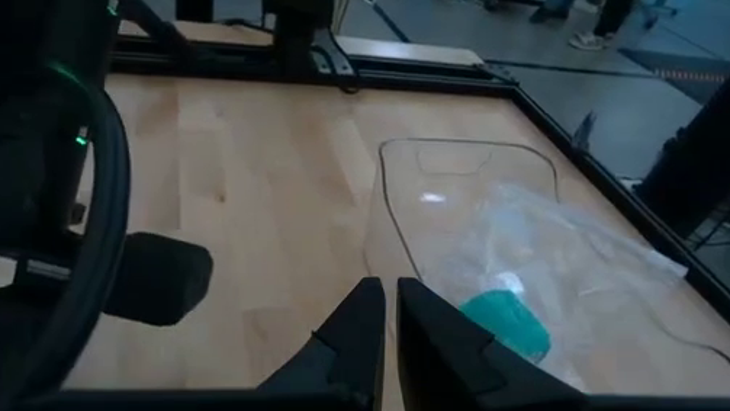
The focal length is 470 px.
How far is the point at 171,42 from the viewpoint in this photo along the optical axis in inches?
22.70

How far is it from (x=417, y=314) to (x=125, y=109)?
0.528 m

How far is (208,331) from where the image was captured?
33.5 cm

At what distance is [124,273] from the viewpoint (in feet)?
0.579

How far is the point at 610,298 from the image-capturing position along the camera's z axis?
0.347 m

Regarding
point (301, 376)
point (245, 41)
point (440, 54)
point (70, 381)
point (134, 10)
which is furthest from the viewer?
point (440, 54)

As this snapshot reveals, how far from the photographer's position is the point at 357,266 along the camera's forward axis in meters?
0.420

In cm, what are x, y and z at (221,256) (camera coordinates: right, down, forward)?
(-12.1, 4.3, 39.1)

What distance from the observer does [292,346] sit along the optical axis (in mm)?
344

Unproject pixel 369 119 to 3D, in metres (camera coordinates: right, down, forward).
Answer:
(0.005, -0.112, 0.625)

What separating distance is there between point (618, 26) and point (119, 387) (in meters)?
5.106

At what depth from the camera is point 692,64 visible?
4.135 meters

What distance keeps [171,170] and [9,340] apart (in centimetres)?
29.2

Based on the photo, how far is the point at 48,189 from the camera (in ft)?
0.607

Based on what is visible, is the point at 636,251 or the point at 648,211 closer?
the point at 636,251

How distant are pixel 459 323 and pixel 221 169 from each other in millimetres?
434

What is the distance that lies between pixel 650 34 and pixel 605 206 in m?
4.780

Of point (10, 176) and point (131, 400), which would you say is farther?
point (10, 176)

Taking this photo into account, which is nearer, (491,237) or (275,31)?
(491,237)

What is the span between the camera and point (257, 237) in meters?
0.418

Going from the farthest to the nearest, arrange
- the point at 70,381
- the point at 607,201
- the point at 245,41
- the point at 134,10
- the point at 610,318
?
1. the point at 245,41
2. the point at 607,201
3. the point at 134,10
4. the point at 610,318
5. the point at 70,381

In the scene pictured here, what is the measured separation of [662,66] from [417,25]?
2.133 metres

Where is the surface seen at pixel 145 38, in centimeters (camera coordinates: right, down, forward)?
(-28.9, -21.9, 60.9)
